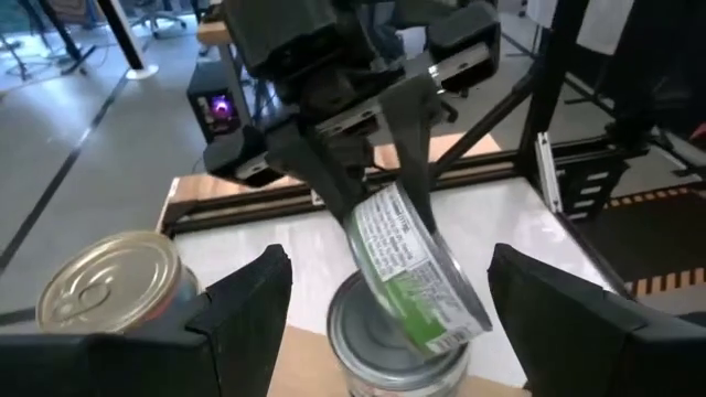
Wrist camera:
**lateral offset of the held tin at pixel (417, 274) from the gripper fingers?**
Right 1.6 centimeters.

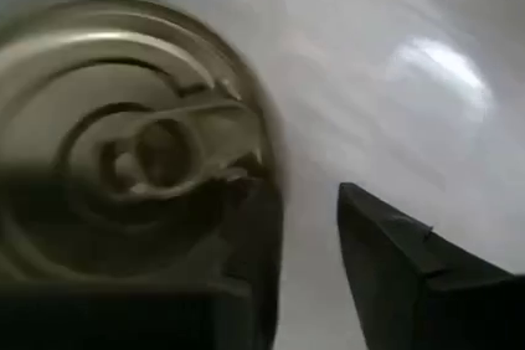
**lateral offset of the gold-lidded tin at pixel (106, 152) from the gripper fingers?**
Left 5.9 centimeters.

